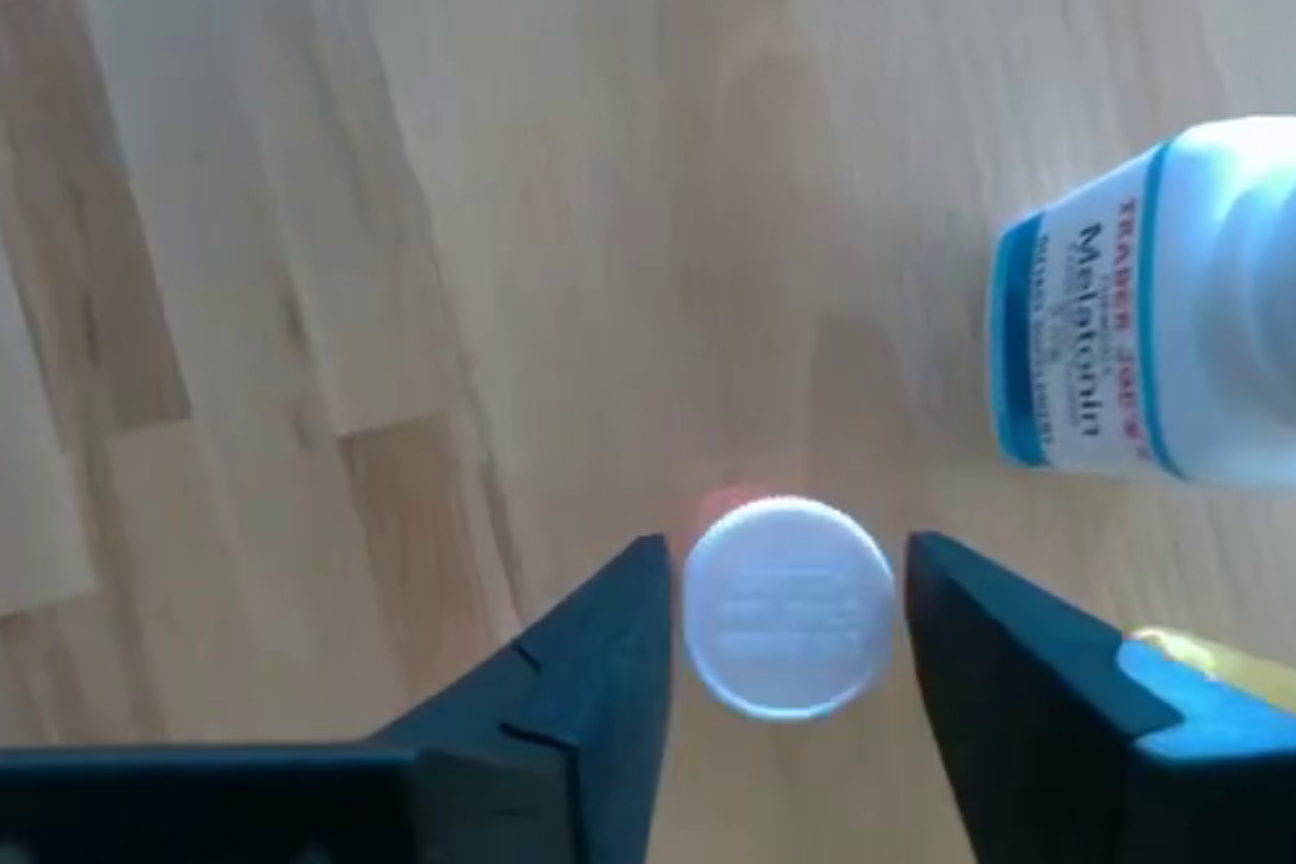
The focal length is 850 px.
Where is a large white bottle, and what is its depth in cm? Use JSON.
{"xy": [1281, 292], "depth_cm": 9.0}
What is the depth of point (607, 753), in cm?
6.6
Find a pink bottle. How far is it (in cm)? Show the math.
Pixel: (782, 602)
Edge pixels: (787, 495), (787, 719)
Span in the image = 719 - 495 = 224 px
Physical span ≈ 2.7 cm
Distance from the camera = focal length · physical span / span in the image = 850 · 2.7 / 224 = 10.2 cm
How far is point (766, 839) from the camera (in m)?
0.161
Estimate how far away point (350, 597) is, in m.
0.291
